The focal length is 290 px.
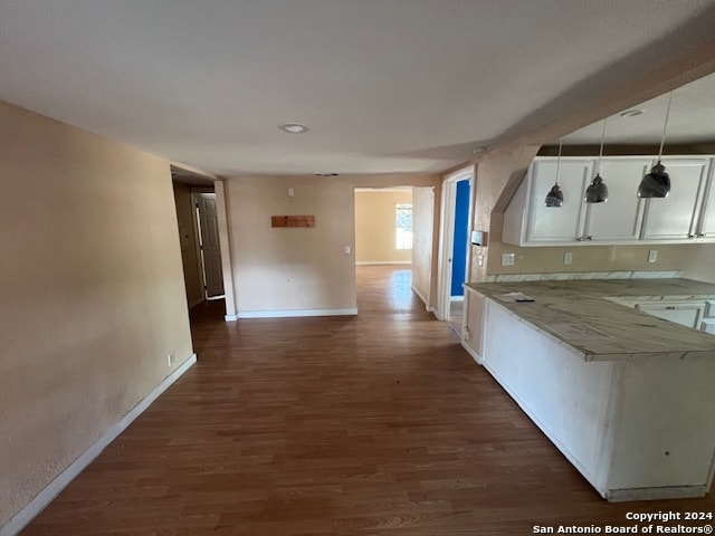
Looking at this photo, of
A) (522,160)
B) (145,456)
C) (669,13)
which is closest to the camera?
(669,13)

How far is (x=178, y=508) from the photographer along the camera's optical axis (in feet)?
5.29

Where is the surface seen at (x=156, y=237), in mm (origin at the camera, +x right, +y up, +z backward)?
(-1862, 285, -2672)

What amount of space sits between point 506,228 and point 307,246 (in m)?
2.86

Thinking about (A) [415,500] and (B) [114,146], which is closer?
(A) [415,500]

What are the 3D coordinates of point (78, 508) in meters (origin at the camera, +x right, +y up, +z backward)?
(-1.57, -1.35, -1.62)

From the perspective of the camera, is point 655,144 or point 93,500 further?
point 655,144

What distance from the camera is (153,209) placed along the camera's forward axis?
264cm

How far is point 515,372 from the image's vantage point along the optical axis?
254 centimetres

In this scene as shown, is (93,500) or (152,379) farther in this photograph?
(152,379)

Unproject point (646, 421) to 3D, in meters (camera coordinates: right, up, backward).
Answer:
(1.59, -0.85, -1.58)

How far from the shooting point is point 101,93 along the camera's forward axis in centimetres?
139

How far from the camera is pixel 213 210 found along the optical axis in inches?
225

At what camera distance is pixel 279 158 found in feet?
9.55

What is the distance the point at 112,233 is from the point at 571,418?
347 cm

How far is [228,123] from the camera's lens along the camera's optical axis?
1849 millimetres

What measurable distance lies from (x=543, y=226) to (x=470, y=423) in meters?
1.84

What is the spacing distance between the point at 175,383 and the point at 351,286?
2685 millimetres

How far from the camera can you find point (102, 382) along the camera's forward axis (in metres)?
2.04

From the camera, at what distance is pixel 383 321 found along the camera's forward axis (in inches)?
177

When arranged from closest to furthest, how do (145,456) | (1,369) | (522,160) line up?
(1,369) → (145,456) → (522,160)

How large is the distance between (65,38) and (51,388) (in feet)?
5.95

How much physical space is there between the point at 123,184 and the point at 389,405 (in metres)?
2.82
